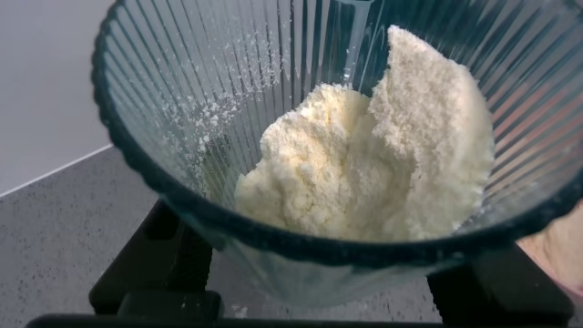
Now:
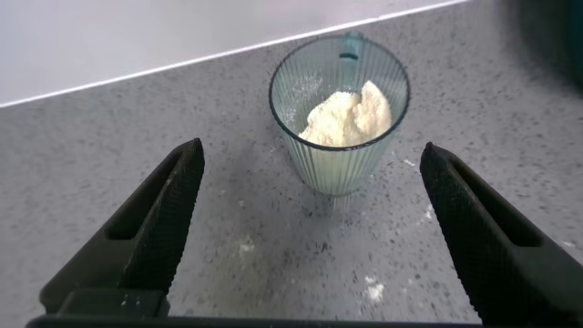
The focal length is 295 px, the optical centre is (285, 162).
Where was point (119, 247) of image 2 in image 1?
on the gripper
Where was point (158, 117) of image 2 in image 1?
[36, 225]
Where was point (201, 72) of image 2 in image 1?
[75, 173]
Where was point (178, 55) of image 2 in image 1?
[50, 164]
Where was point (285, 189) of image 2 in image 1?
hidden
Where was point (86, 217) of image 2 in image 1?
out of view
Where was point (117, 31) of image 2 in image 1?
out of view
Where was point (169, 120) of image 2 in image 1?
[47, 224]
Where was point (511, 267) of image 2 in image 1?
on the gripper
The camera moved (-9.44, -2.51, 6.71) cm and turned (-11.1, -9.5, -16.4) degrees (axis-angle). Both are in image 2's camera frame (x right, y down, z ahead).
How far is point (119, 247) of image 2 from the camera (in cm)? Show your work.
Match in image 1: it moves with the camera, so can't triangulate
Estimated depth ≈ 7.1 cm
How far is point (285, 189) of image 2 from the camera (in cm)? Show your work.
Match in image 1: hidden, so can't triangulate
Estimated depth ≈ 27.2 cm
